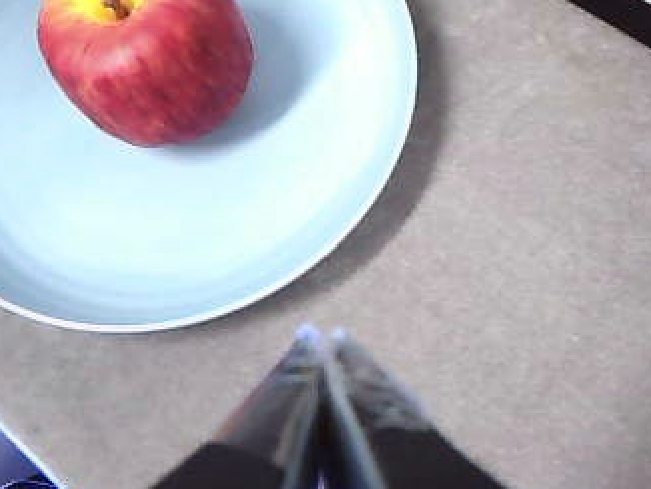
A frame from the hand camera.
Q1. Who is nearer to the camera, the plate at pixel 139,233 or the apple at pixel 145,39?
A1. the apple

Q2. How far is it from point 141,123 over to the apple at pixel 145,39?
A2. approx. 3.1 cm

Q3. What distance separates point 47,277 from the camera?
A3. approx. 32.7 cm

